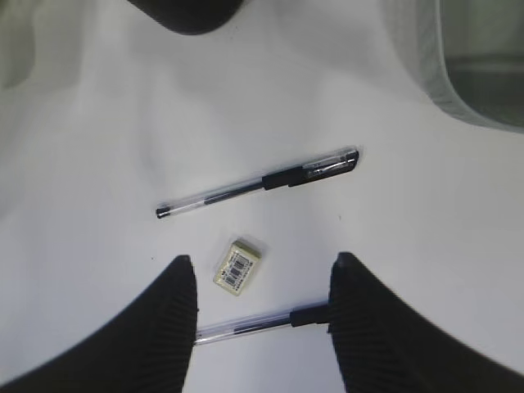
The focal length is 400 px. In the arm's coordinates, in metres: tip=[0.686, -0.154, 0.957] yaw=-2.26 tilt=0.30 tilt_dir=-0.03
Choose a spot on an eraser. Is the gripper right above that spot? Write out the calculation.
Eraser: at (238, 266)
Spot straight below the gripper: (299, 175)
Offset right in the image ≈ -0.041 m
Offset up in the image ≈ -0.065 m
Image right, in the arm's axes = (cos(yaw), sin(yaw)) = (cos(-2.26), sin(-2.26)) = (-0.636, -0.772)
Image up, in the arm's axes = (-sin(yaw), cos(yaw)) = (0.772, -0.636)
Move = offset right × image right + offset up × image up = -0.041 × (-0.636, -0.772) + (-0.065) × (0.772, -0.636) = (-0.024, 0.073) m
Goal = tip + move = (0.686, -0.154) + (-0.024, 0.073) = (0.662, -0.081) m
Length of the move = √((-0.024)² + 0.073²) = 0.077 m
Lined up (within 0.02 m)? 0.077 ≥ 0.02, so no
